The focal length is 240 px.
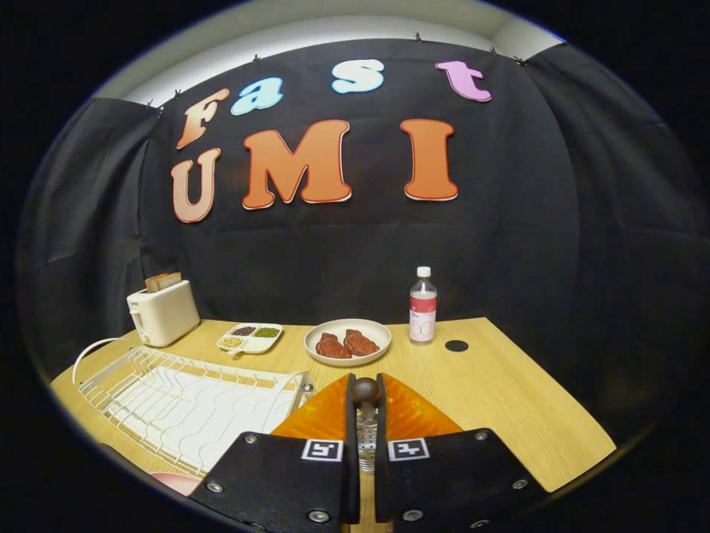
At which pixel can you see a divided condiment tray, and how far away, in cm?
(249, 337), 54.8 cm

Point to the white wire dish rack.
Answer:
(179, 404)

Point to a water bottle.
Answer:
[424,305]

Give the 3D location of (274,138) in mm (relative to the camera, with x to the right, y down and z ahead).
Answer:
(-258, -466, 633)

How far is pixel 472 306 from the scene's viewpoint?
646 mm

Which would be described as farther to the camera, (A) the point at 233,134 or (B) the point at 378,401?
(A) the point at 233,134

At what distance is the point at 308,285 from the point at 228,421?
493mm

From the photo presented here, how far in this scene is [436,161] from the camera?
0.59 meters

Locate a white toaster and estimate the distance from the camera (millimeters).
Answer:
(163, 310), 468 millimeters

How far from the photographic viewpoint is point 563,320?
0.58 meters

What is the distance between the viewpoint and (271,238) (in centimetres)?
69.0

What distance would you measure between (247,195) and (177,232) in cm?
37.1

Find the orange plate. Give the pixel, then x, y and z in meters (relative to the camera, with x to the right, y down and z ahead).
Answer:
(416,417), at (0.027, 0.075, 0.084)

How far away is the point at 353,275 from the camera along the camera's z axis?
67.4 centimetres

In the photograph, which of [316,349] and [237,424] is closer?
[237,424]

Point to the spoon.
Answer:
[366,438]

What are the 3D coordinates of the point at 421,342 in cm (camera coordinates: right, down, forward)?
(14.7, 19.3, 50.1)

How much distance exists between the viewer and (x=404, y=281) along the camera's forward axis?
65.8cm

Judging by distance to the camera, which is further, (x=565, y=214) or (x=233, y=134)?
(x=233, y=134)

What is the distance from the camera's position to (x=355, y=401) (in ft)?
0.34

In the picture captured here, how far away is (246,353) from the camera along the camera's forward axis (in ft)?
1.59

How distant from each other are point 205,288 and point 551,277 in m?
1.18

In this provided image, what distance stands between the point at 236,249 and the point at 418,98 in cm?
79.7
